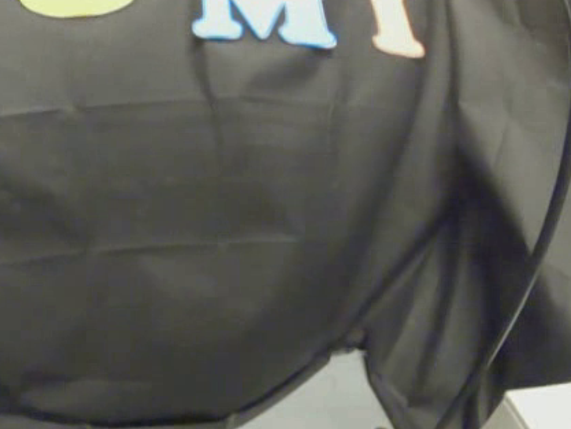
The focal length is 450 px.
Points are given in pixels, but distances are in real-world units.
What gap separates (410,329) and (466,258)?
1.088ft

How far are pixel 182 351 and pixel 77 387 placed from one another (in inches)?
12.34

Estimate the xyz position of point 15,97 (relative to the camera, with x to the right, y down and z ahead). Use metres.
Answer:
(-0.528, -0.319, 0.781)

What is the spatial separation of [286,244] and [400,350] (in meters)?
0.626

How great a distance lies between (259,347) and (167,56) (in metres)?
0.882

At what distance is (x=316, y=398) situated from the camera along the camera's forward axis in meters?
1.298

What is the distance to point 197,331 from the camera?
1.075 metres

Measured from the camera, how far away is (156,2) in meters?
0.860

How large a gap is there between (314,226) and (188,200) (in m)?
0.339

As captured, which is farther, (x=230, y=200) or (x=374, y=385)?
(x=374, y=385)

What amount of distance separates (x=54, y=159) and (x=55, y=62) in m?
0.251

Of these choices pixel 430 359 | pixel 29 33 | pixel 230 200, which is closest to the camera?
pixel 29 33

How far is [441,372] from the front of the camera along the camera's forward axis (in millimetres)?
1246

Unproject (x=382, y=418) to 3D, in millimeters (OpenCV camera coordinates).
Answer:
(359, 695, 1256)

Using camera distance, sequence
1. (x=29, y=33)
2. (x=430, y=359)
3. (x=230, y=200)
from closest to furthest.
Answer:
(x=29, y=33)
(x=230, y=200)
(x=430, y=359)

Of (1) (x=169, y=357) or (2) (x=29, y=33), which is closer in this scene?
(2) (x=29, y=33)

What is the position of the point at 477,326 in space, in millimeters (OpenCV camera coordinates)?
(594, 318, 1190)

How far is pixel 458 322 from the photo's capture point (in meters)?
1.256

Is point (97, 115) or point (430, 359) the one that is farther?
point (430, 359)

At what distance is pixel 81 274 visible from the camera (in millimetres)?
914

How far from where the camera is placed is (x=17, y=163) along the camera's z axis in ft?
2.646

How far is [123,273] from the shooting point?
95.9 cm

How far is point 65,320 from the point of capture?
0.921 meters
